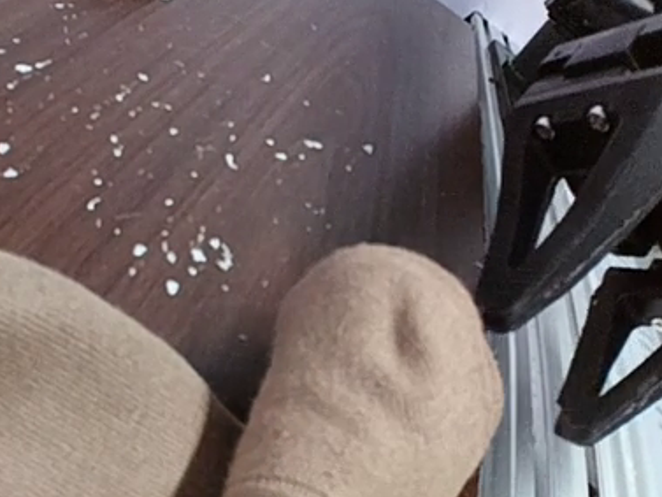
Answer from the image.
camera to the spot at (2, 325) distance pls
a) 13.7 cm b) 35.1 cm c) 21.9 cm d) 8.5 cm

d

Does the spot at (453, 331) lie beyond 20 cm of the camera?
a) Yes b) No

b

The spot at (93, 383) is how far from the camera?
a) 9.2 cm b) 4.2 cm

a

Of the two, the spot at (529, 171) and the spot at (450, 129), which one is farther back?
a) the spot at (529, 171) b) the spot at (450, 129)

b

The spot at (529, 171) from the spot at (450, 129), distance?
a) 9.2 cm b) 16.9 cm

b

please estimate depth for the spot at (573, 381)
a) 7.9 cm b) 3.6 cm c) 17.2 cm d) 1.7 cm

c

